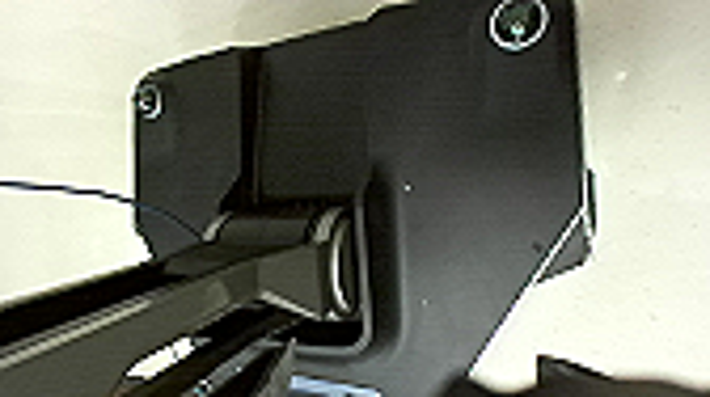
Tell me whether the point at [564, 99] is closer to the camera than the point at [631, 162]. Return JSON.
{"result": true}
How far off is the point at [644, 73] from whoever took this picture in inches? Return JSON.
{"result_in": 22.3}
Tell me which of the point at [483, 196] and the point at [243, 120] sits nearer to the lens. Return JSON.
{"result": "point at [483, 196]"}
I want to know how far the point at [661, 344] is from the camera. (Unit: inches) Return JSON.
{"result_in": 22.9}
From where this photo was taken, how far away is the point at [678, 369] in inches? Return JSON.
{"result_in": 22.6}
